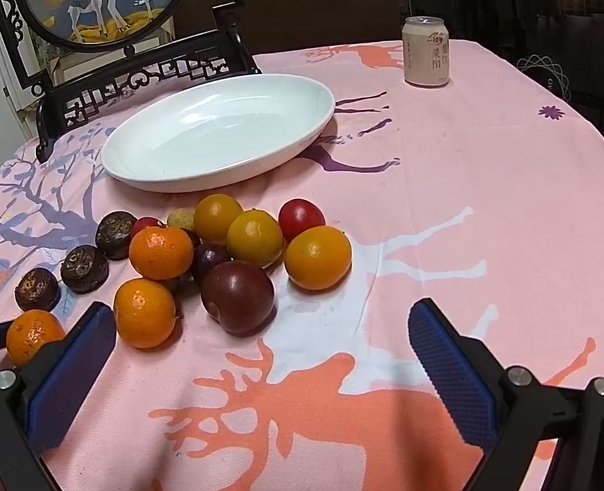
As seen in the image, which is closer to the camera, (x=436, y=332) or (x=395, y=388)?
(x=436, y=332)

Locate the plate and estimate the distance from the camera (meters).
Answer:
[221, 130], 0.380 meters

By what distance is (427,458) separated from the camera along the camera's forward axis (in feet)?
0.42

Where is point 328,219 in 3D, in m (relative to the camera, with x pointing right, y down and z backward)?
(0.019, -0.019, -0.255)

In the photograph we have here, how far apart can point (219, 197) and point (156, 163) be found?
0.15 meters

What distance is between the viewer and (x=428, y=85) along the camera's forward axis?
16.22 inches

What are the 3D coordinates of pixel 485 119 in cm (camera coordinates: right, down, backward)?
(20.6, -13.0, -33.0)

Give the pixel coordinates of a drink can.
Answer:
(426, 50)

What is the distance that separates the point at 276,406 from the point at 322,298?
71 mm

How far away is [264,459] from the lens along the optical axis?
138mm

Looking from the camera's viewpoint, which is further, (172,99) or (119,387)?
(172,99)

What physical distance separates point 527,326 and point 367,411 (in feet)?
0.33

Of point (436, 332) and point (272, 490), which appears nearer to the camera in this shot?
point (436, 332)

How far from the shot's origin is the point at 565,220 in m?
0.21

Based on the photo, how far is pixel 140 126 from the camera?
0.39 meters

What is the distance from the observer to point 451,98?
0.38 metres

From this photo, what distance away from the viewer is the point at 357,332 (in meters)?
0.18

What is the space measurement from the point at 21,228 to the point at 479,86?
600 millimetres

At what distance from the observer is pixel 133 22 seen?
422 millimetres
